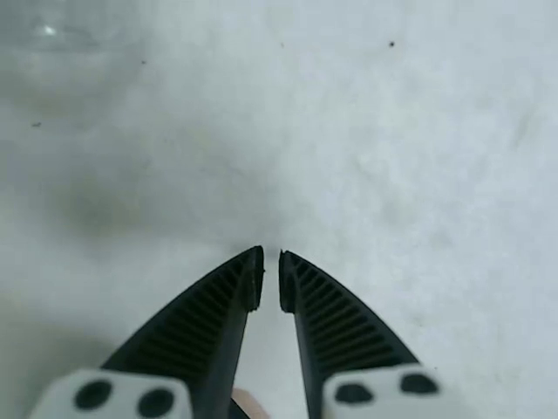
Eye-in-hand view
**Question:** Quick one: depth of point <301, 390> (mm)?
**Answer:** roughly 167 mm

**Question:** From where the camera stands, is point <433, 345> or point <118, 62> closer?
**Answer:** point <118, 62>

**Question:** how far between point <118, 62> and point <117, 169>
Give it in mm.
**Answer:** roughly 33 mm

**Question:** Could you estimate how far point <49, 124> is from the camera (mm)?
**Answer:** roughly 124 mm

